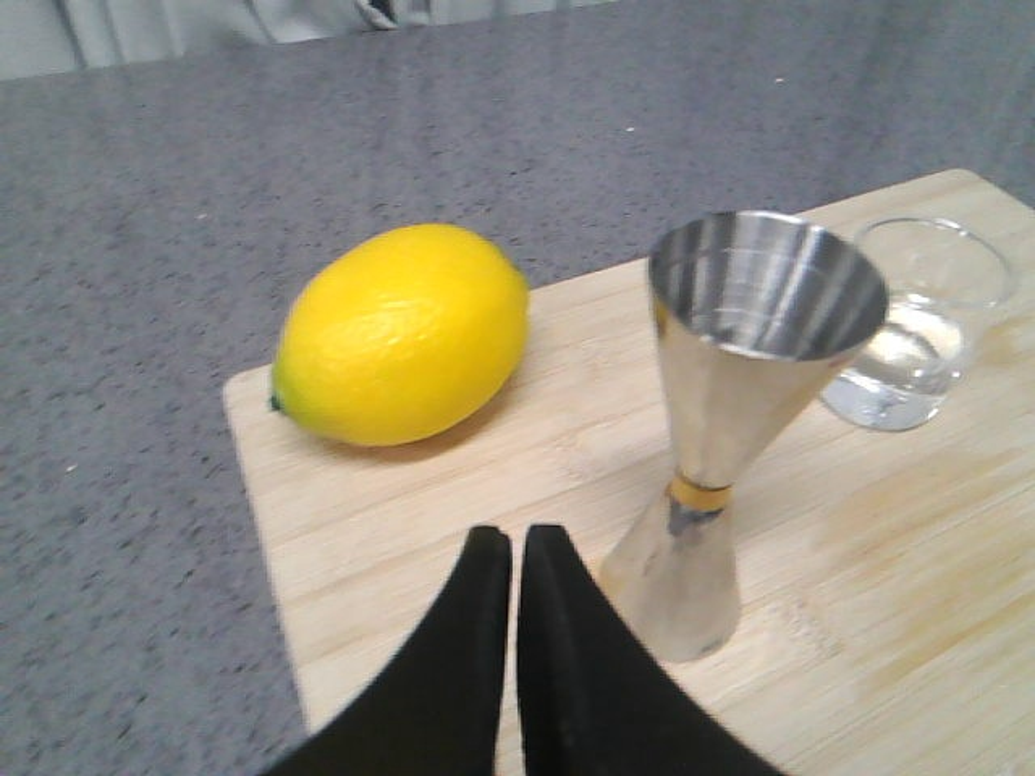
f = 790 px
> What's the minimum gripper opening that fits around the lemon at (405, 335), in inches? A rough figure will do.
3in
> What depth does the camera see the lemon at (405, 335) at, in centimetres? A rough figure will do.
23cm
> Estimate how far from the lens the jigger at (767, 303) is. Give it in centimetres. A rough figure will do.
17cm
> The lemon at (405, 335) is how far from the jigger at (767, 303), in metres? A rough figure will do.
0.11m
